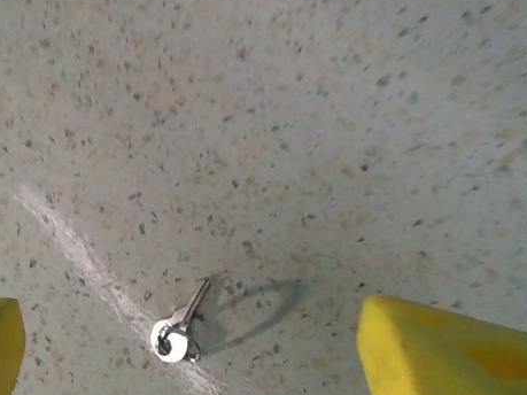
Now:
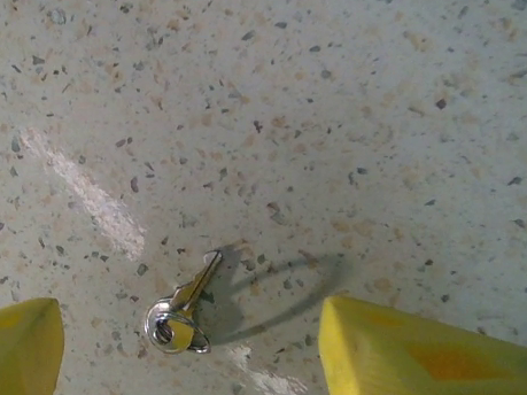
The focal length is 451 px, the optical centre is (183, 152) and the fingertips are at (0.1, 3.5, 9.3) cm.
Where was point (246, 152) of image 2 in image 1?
[226, 203]
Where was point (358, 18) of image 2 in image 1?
[305, 107]
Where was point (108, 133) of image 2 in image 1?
[123, 189]
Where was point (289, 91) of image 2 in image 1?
[258, 158]
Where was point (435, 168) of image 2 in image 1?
[363, 214]
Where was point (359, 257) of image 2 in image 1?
[311, 282]
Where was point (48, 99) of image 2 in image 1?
[76, 162]
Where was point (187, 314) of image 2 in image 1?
[183, 330]
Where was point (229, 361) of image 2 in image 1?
[215, 368]
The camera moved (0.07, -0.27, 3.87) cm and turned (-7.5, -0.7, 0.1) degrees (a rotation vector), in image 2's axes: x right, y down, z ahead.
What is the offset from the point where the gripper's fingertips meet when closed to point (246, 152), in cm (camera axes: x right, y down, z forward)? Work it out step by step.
In image 1: (226, 203)
Lens distortion: small
Without the rotation = (226, 203) rotated by (7.5, 0.7, -0.1) degrees = (231, 144)
Parallax in x = 231 - 246 = -15 px
Pixels from centre = 231 - 183 = 48 px
Depth = (focal length · move right - pixels from centre · move ahead) / parallax = (451 · 0.07 - 48 · 3.87) / (-15) = (31.57 - 185.76) / (-15) = -154.19 / (-15) = 10.3 cm
Right of the camera = (x - centre x) · depth / focal length = (246 - 183) · 10.3 / 451 = 1.4 cm
Down from the camera = (y - centre y) · depth / focal length = (152 - 152) · 10.3 / 451 = 0.0 cm
From the fingertips = (right, down, depth) - fingertips = (1.4, 0.0, 10.3) - (0.1, 3.5, 9.3) = (1.3, -3.5, 1.0) cm
Would the fingertips close on that exact spot? no
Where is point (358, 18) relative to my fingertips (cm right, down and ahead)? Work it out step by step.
In image 1: (305, 107)
Lens distortion: small
Without the rotation = (305, 107) rotated by (7.5, 0.7, -0.1) degrees = (314, 46)
Parallax in x = 314 - 358 = -44 px
Pixels from centre = 314 - 183 = 131 px
Depth = (focal length · move right - pixels from centre · move ahead) / parallax = (451 · 0.07 - 131 · 3.87) / (-44) = (31.57 - 506.97) / (-44) = -475.4 / (-44) = 10.8 cm
Right of the camera = (x - centre x) · depth / focal length = (358 - 183) · 10.8 / 451 = 4.2 cm
Down from the camera = (y - centre y) · depth / focal length = (18 - 152) · 10.8 / 451 = -3.2 cm
From the fingertips = (right, down, depth) - fingertips = (4.2, -3.2, 10.8) - (0.1, 3.5, 9.3) = (4.1, -6.7, 1.5) cm
Would the fingertips close on that exact spot? no
